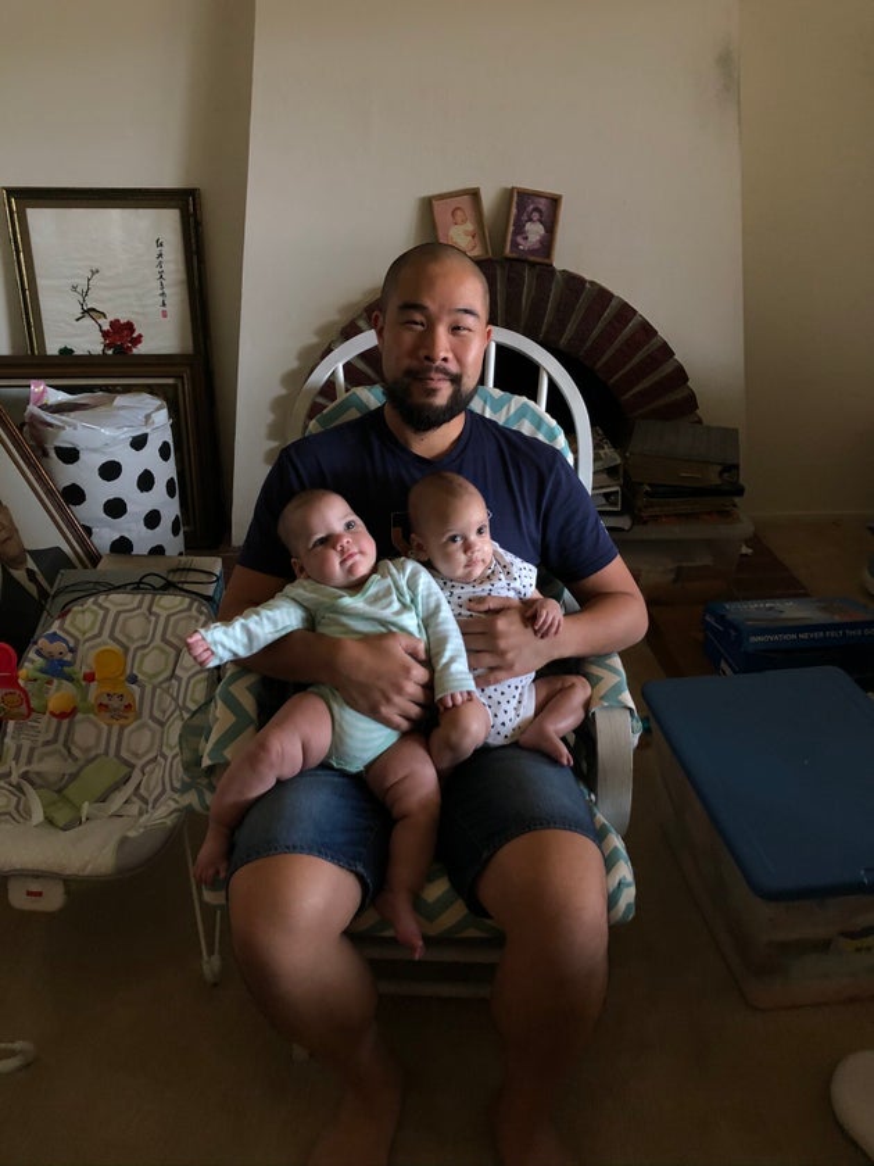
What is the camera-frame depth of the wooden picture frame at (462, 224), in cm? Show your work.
Edges: (458, 190), (472, 259)
Actual span across the view ≈ 20.3 cm
Span in the image = √((472 − 458)² + (259 − 190)²) = 70 px
Focal length ≈ 860 px
Distance from the camera = focal length × actual span ÷ span in the image = 860 × 20.3 ÷ 70 = 249.4 cm
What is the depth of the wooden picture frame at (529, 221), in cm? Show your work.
Edges: (537, 190), (526, 260)
Actual span across the view ≈ 20.6 cm
Span in the image = √((537 − 526)² + (260 − 190)²) = 71 px
Distance from the camera = focal length × actual span ÷ span in the image = 860 × 20.6 ÷ 71 = 249.5 cm
